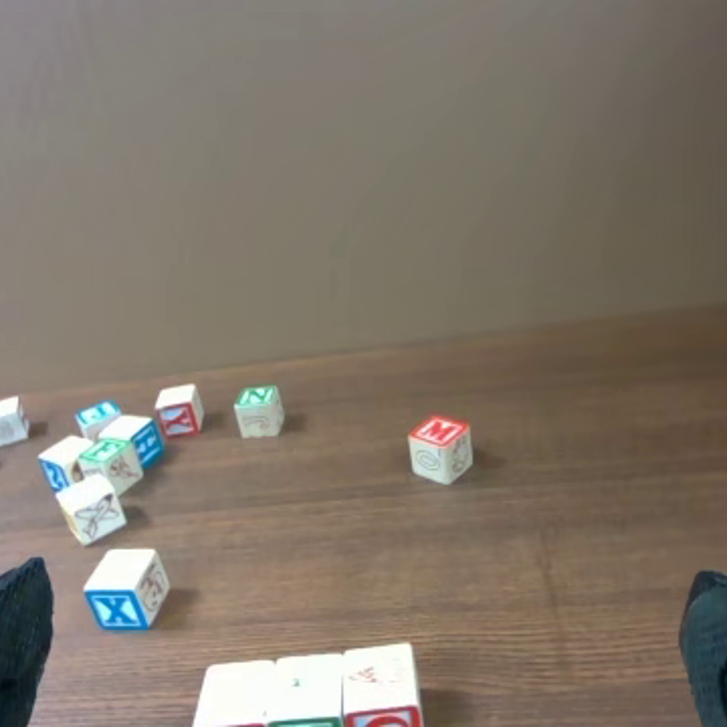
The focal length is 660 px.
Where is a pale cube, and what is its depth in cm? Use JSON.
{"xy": [128, 586], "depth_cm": 33.8}
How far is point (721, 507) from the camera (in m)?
0.37
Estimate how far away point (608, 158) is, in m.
0.56
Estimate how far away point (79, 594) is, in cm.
38.0
